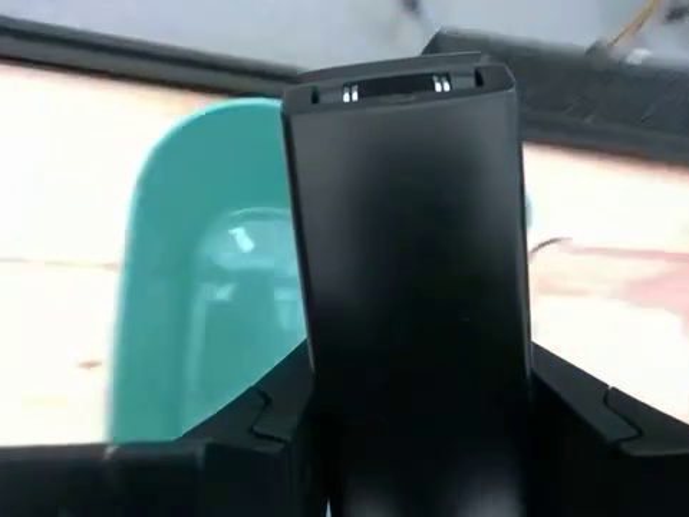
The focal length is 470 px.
[request] Which lies at a shorter distance from the camera: pixel (210, 25) or pixel (493, 331)?
[reply] Pixel (493, 331).
[request] Distance from pixel (61, 73) to pixel (112, 171) in centimeters? A rough figure will do.
[reply] 7 cm.
[request] Distance from camera: which is greater, pixel (257, 276) or pixel (155, 162)?
[reply] Pixel (257, 276).
[request] Tell which is farther away: pixel (576, 198) or pixel (112, 171).
[reply] Pixel (576, 198).
[request] please estimate depth for pixel (61, 73)
Report lengths in centimeters. A rough figure will do.
[reply] 29 cm.
[request] Distance of pixel (576, 198) relative to pixel (493, 331) in centimeters? A rough figure will do.
[reply] 36 cm.
